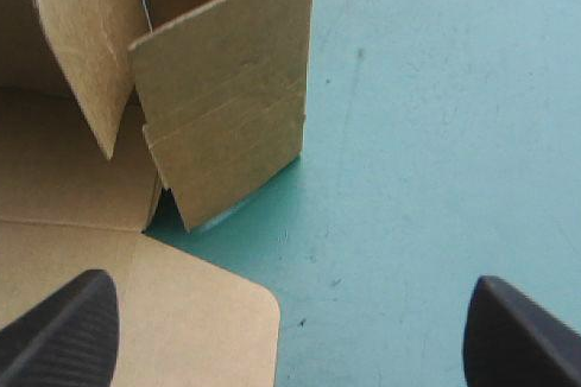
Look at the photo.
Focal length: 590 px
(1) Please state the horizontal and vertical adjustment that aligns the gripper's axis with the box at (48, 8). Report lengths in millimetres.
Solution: left 101 mm, up 45 mm
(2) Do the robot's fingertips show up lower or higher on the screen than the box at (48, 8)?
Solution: lower
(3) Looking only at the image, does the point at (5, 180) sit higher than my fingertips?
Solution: yes
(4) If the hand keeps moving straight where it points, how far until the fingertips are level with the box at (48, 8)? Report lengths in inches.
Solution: 5.9 in
